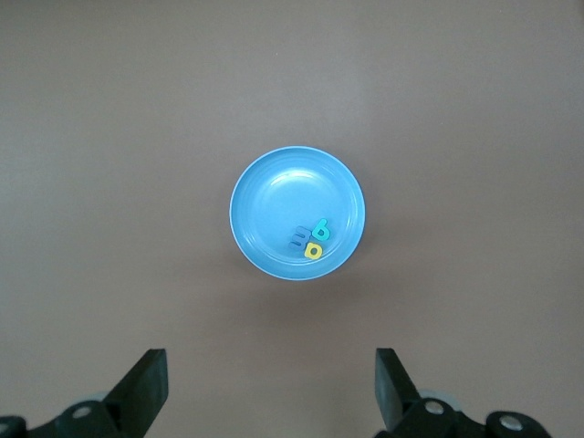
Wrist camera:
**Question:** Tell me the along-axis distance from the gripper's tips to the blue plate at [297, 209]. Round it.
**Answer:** About 0.38m along the axis.

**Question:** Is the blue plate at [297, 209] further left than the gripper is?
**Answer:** No

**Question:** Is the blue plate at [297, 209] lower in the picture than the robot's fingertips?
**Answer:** No.

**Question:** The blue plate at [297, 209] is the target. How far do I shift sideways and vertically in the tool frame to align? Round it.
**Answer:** Move 0.01m right and 0.05m up.

